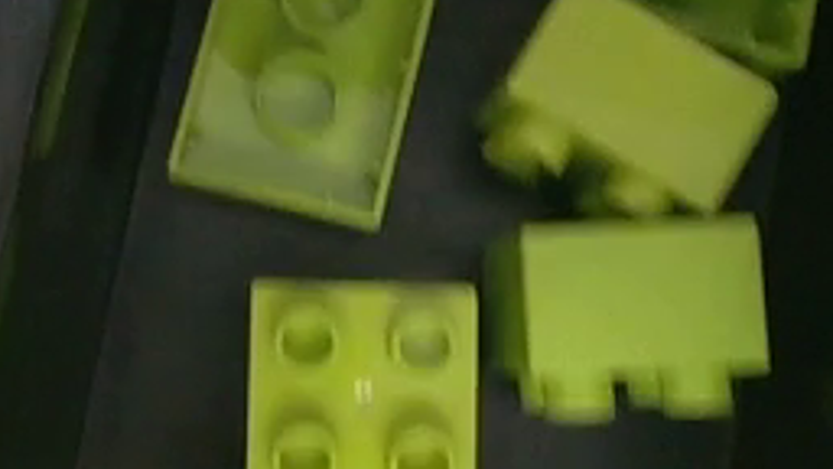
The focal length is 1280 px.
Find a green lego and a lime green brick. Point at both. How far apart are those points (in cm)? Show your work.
Green lego: pixel (307, 63), depth: about 18.8 cm
Lime green brick: pixel (366, 369), depth: about 17.7 cm
Gap across the image: about 4.4 cm
Depth gap = 18.8 - 17.7 = 1.1 cm
Distance = sqrt(gap across the image^2 + depth gap^2) = sqrt(4.4^2 + 1.1^2) = 4.5 cm
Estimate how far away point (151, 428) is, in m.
0.19
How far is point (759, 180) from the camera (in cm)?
19.8
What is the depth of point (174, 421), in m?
0.19
